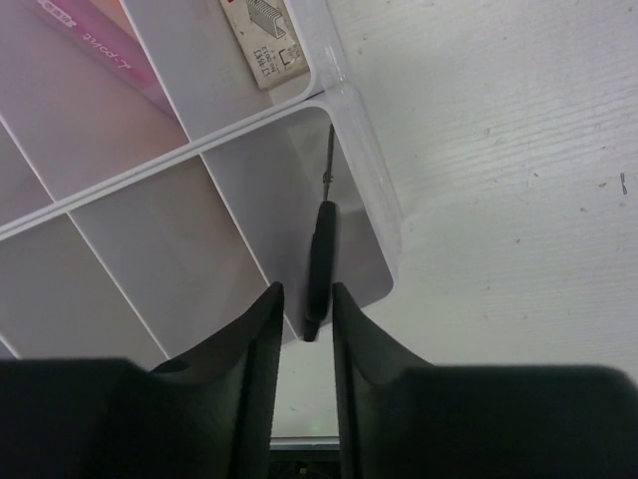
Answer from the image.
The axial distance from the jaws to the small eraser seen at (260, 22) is 0.12 metres.
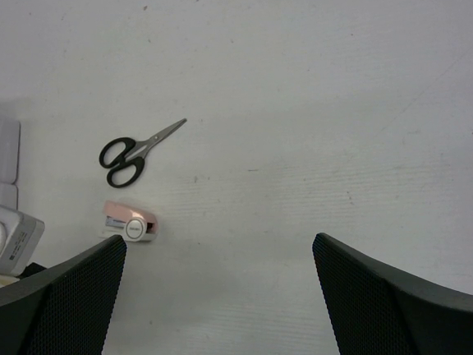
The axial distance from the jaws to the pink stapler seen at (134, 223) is 0.11 metres.
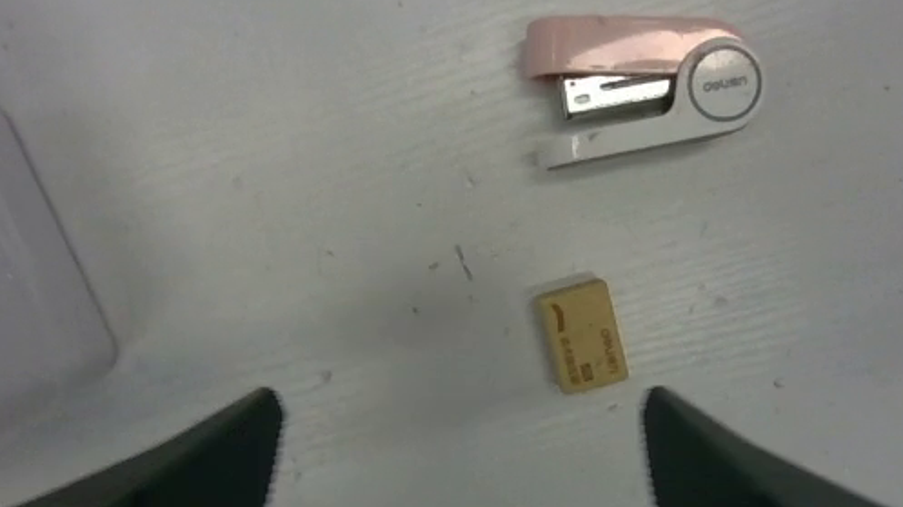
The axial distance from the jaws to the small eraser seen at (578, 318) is 0.07 metres.
